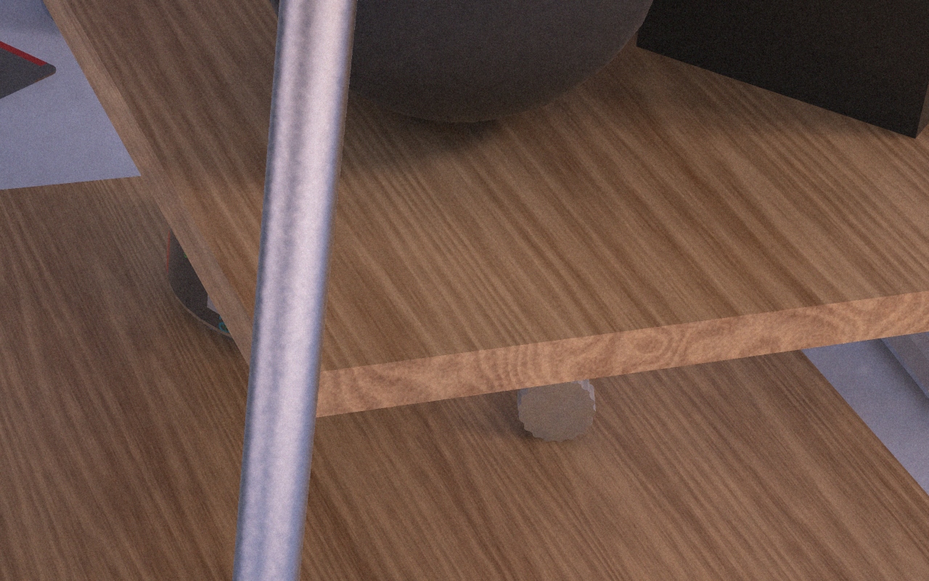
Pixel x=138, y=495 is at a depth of 58.0 centimetres.
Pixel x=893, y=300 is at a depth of 36.7 centimetres.
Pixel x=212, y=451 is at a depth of 59.8 centimetres.
